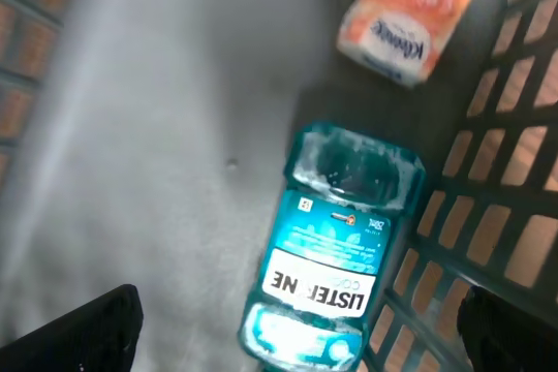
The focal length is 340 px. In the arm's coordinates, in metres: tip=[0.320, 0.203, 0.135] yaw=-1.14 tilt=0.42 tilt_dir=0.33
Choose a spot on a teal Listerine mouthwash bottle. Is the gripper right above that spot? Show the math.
Teal Listerine mouthwash bottle: pixel (334, 248)
Where the gripper would land: (288, 241)
Gap right in the image ≈ 0.024 m
Gap up in the image ≈ -0.003 m
Image right, in the arm's axes = (cos(yaw), sin(yaw)) = (cos(-1.14), sin(-1.14)) = (0.418, -0.909)
Image up, in the arm's axes = (-sin(yaw), cos(yaw)) = (0.909, 0.418)
Move = gap right * image right + gap up * image up = 0.024 * (0.418, -0.909) + (-0.003) * (0.909, 0.418) = (0.007, -0.023) m
New position = tip + move = (0.320, 0.203) + (0.007, -0.023) = (0.327, 0.180) m
Length of the move = sqrt(0.007^2 + (-0.023)^2) = 0.024 m
Lined up (within 0.02 m)? 0.024 >= 0.02, so no
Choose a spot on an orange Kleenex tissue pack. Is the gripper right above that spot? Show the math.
Orange Kleenex tissue pack: pixel (404, 30)
Where the gripper would land: (288, 241)
Gap right in the image ≈ 0.064 m
Gap up in the image ≈ 0.118 m
Image right, in the arm's axes = (cos(yaw), sin(yaw)) = (cos(-1.14), sin(-1.14)) = (0.418, -0.909)
Image up, in the arm's axes = (-sin(yaw), cos(yaw)) = (0.909, 0.418)
Move = gap right * image right + gap up * image up = 0.064 * (0.418, -0.909) + 0.118 * (0.909, 0.418) = (0.134, -0.009) m
New position = tip + move = (0.320, 0.203) + (0.134, -0.009) = (0.454, 0.194) m
Length of the move = sqrt(0.134^2 + (-0.009)^2) = 0.134 m
Lined up (within 0.02 m)? 0.134 >= 0.02, so no
